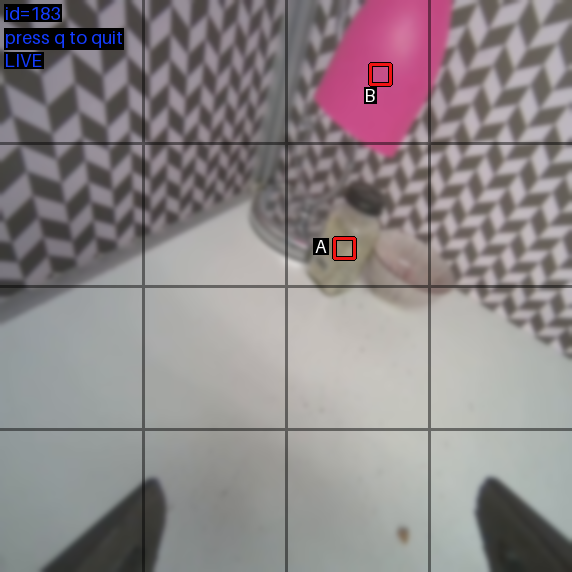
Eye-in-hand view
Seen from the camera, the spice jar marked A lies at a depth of 34.6 centimetres.
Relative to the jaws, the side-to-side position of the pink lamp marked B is 5.0 centimetres to the right.
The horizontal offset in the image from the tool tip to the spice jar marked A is 3.6 centimetres to the right.
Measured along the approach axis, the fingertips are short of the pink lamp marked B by 21.2 centimetres.
